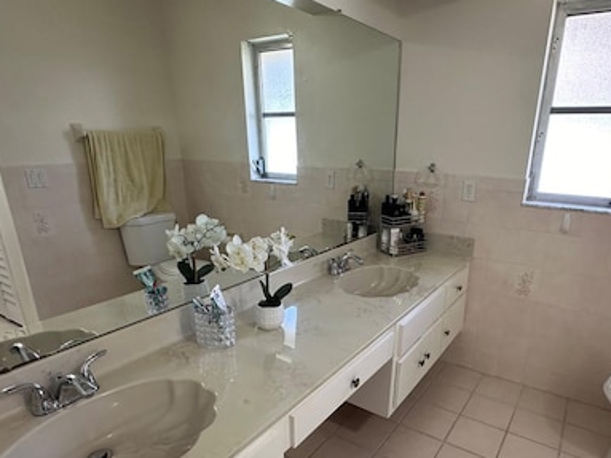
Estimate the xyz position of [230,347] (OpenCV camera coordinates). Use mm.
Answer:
(-230, 381, 1298)

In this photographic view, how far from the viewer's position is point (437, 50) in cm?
217

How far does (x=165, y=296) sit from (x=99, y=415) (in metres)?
0.40

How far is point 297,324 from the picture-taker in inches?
57.3

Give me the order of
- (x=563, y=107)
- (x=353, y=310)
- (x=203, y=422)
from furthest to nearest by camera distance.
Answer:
1. (x=563, y=107)
2. (x=353, y=310)
3. (x=203, y=422)

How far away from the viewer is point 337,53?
1.98m

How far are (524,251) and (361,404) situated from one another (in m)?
1.19

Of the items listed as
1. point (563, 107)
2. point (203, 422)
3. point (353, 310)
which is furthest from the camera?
point (563, 107)

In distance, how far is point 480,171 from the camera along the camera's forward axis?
6.94ft

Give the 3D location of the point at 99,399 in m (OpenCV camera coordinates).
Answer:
(-0.51, 0.44, 1.05)

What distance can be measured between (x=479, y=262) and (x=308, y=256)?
1.01 metres

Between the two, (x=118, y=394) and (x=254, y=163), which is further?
(x=254, y=163)

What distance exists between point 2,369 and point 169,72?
2.87 feet

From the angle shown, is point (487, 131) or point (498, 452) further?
point (487, 131)

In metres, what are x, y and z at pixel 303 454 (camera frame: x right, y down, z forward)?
(0.00, 1.04, 1.79)

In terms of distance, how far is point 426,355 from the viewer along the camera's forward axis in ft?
6.01

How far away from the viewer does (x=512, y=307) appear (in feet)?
7.02

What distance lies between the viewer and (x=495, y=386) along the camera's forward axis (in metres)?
2.18

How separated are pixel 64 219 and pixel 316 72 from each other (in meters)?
1.19

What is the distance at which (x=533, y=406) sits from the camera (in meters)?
2.00

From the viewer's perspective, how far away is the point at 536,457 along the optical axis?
1656 mm

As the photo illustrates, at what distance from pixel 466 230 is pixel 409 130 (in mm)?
647
